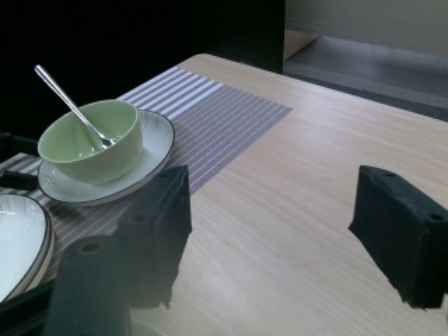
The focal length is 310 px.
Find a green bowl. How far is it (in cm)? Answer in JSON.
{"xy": [70, 144], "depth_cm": 39.8}
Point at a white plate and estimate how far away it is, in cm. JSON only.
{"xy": [67, 191], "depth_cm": 38.2}
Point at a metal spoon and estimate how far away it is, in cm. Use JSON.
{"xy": [101, 136], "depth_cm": 41.4}
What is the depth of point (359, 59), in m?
1.862
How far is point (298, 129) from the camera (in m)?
0.431
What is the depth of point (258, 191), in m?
0.358
